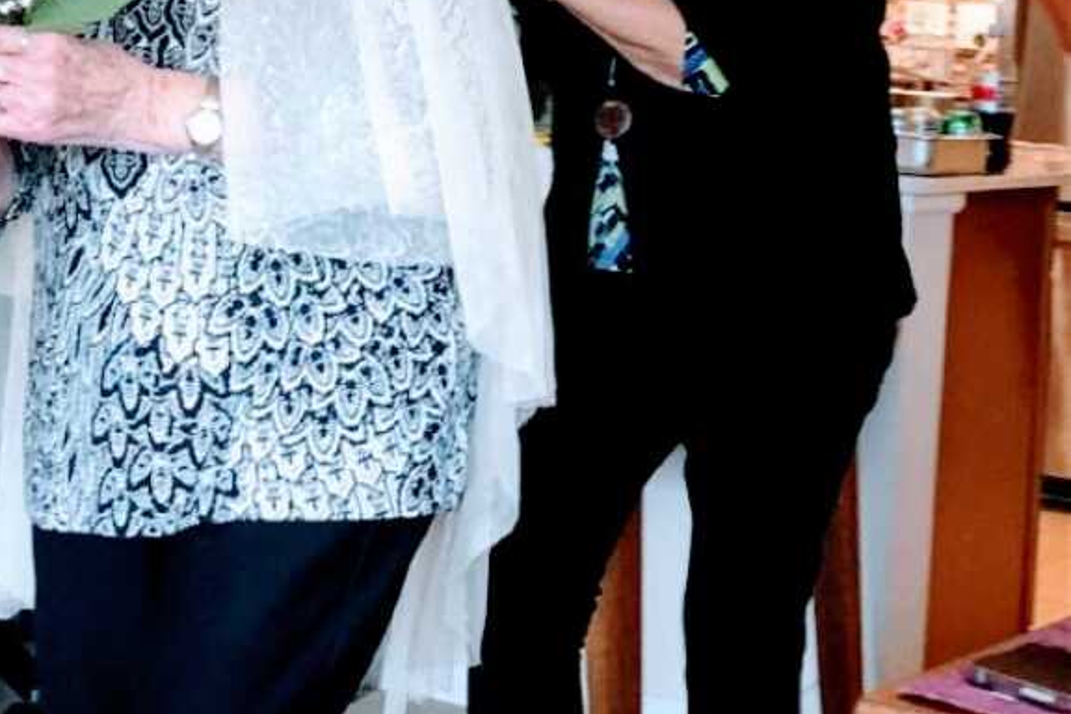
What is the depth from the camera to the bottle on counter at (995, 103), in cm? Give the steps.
Opposite edges: (986, 33), (1001, 174)
Actual span across the line of sight ≈ 26.9 cm
Span in the image = √((1001 - 986)² + (174 - 33)²) = 142 px
Focal length ≈ 2510 px
Depth = focal length · actual span / span in the image = 2510 · 26.9 / 142 = 475.5 cm
